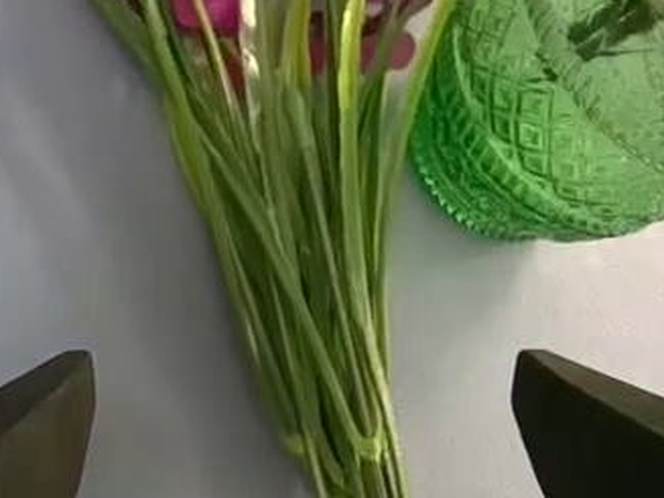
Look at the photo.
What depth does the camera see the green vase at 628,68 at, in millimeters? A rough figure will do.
129
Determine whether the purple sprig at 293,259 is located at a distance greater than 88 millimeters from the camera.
yes
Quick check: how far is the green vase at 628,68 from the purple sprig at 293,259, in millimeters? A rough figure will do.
72
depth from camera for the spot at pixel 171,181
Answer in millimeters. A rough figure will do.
147
